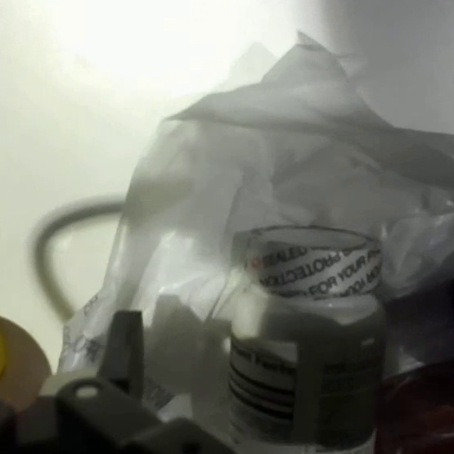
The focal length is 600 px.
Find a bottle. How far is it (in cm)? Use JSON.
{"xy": [307, 321], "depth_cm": 16.5}
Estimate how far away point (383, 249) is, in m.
0.184
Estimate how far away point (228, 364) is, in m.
0.193
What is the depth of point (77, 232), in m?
0.212
